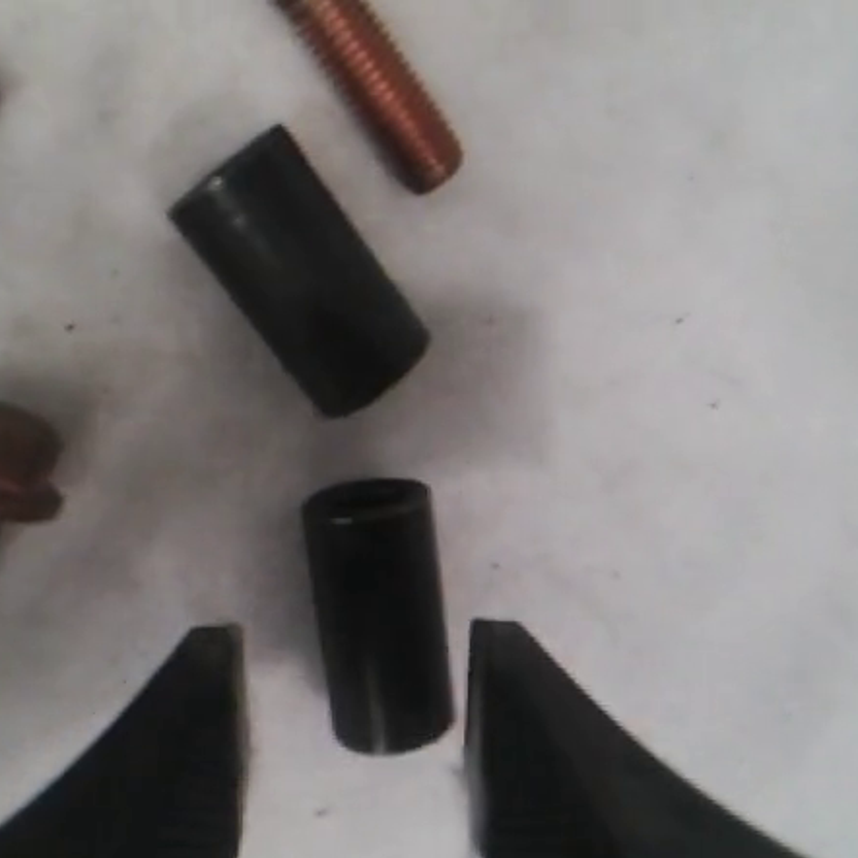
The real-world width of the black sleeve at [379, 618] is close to 2 centimeters.
